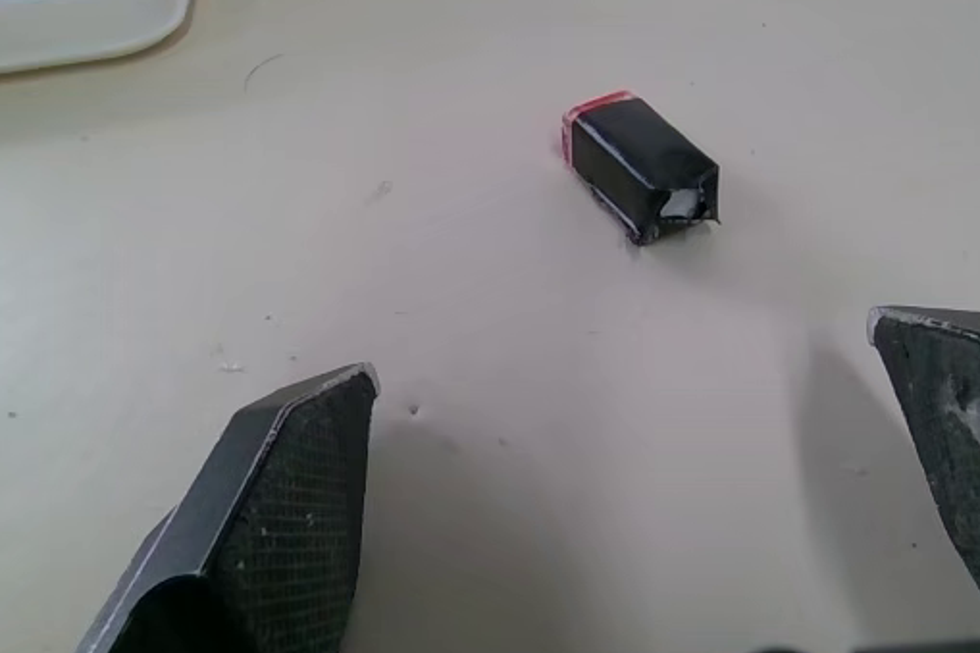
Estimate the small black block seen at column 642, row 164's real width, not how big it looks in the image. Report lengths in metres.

0.018 metres

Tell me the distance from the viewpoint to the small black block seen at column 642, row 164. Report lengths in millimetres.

123 millimetres

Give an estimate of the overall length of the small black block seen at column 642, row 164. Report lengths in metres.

0.029 metres

